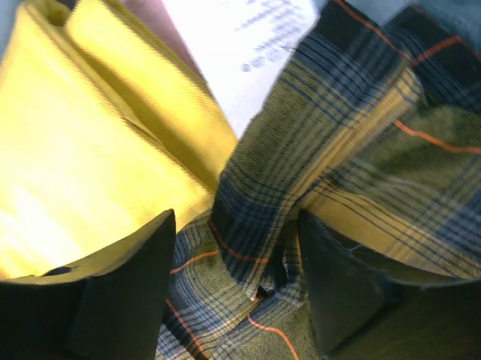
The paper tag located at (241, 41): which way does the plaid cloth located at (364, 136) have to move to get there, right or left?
left

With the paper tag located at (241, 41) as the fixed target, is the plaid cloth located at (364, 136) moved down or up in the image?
up

